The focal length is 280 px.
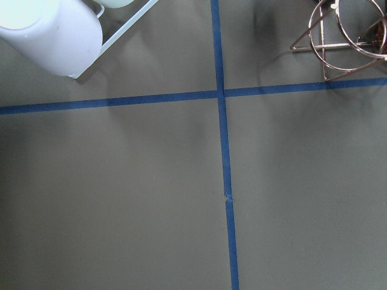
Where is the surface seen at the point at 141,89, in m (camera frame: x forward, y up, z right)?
(0.359, 0.073, -0.066)

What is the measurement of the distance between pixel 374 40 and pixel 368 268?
11.76 inches

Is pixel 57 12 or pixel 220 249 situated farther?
pixel 220 249

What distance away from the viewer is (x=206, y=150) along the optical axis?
36.3cm

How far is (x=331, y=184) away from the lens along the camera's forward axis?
36.7 centimetres

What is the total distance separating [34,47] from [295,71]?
0.956 ft

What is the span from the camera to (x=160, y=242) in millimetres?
368

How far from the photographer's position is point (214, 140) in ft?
1.19

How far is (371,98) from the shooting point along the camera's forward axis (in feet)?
1.19

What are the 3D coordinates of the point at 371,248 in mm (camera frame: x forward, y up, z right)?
(372, -136, 236)

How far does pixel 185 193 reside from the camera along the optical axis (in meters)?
0.37

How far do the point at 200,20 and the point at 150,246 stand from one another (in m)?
0.30

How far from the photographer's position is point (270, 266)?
14.63 inches

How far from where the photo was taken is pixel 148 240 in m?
0.37

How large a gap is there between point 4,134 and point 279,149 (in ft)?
1.17

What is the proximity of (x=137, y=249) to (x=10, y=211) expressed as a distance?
0.570 ft

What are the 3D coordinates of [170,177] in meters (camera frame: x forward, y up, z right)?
(0.365, -0.040, -0.031)

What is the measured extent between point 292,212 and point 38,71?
0.37 meters

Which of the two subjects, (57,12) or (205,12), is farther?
(205,12)

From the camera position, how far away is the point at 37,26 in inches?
7.95
